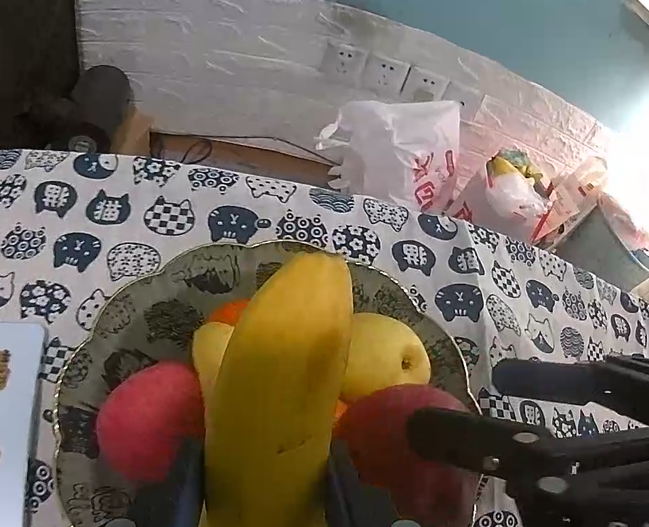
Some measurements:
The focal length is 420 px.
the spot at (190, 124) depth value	34.8 inches.
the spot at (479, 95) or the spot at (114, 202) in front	The spot at (114, 202).
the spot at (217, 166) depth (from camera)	35.7 inches.
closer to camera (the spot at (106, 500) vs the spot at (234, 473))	The spot at (234, 473).
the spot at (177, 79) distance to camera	31.2 inches.
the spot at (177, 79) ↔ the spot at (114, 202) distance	23.9 inches.
